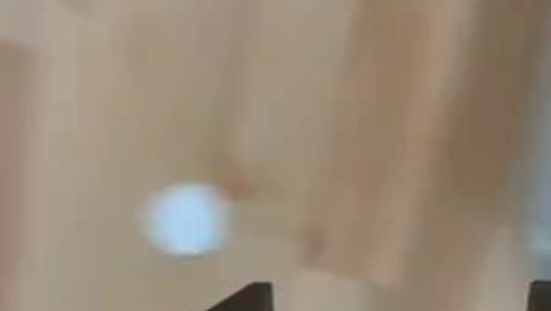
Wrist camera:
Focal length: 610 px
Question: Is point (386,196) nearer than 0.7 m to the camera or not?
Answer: yes

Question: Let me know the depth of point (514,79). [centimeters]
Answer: 25.5

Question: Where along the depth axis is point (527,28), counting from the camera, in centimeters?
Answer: 25.1

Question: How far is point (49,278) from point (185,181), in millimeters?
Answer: 87

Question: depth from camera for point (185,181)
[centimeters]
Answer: 28.9

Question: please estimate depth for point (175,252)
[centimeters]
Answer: 29.4

